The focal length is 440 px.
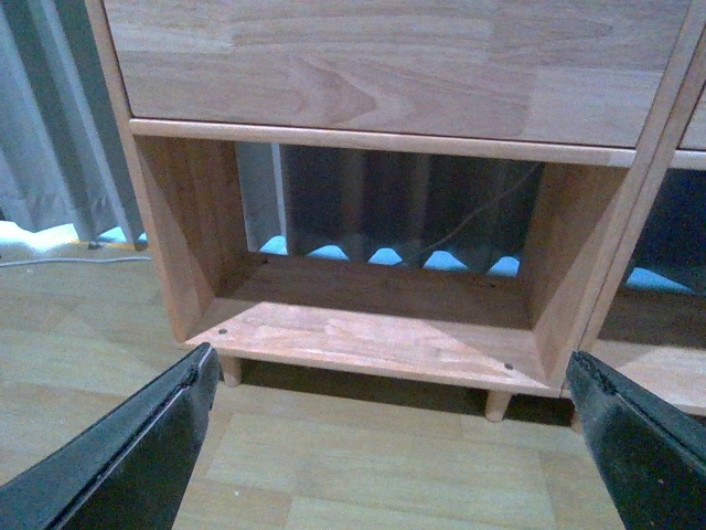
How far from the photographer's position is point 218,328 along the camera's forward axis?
722mm

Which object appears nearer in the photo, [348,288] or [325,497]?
[325,497]

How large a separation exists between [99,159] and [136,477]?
3.453 ft

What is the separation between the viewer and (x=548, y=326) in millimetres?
649

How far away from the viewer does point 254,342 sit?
69.6 centimetres

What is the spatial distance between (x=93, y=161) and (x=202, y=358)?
1.130 metres

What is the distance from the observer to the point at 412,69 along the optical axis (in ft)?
1.395

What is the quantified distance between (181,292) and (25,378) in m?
0.392

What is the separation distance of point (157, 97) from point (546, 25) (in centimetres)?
40.1

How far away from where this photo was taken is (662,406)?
8.0 cm

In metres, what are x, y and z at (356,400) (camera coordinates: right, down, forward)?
(0.008, 0.224, 0.765)

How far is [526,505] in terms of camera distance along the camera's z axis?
0.613 metres

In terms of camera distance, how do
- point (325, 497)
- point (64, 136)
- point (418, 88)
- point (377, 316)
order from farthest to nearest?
point (64, 136)
point (377, 316)
point (325, 497)
point (418, 88)

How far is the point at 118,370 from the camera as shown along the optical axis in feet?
2.682

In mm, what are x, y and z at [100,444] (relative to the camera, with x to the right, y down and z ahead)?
(-39, 27, 68)

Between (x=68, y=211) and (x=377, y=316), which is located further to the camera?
(x=68, y=211)

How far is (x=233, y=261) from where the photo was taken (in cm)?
82.5
